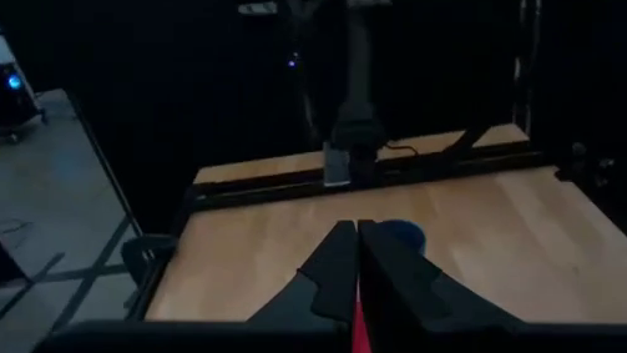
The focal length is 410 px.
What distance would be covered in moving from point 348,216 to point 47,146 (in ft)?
12.065

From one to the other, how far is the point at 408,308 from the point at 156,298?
649 millimetres

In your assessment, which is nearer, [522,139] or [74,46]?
[522,139]

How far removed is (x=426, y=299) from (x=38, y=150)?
420.1 cm

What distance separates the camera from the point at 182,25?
3.328ft

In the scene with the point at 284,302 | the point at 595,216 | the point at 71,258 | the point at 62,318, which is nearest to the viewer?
the point at 284,302

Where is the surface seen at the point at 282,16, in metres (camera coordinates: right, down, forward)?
(-0.036, -0.183, 0.461)

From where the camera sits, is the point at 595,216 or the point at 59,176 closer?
the point at 595,216

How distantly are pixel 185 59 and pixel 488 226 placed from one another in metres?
0.829

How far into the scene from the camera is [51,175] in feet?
9.917

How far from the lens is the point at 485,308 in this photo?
0.205 feet

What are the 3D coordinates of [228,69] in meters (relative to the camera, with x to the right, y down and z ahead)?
(-0.223, -0.282, 1.060)

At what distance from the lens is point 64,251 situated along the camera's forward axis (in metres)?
2.163

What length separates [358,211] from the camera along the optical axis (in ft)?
2.490

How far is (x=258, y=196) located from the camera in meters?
0.836

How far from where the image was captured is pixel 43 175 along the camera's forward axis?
3.042m

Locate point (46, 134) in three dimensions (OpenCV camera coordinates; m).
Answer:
(-2.541, -0.403, 3.827)

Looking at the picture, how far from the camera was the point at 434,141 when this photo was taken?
959 mm

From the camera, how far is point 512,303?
531 millimetres

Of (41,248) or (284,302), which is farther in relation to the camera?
(41,248)

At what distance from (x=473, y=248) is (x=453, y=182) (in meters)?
0.199

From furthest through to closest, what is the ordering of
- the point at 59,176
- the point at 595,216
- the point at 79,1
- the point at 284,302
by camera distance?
the point at 59,176 → the point at 79,1 → the point at 595,216 → the point at 284,302

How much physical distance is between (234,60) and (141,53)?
0.245 m
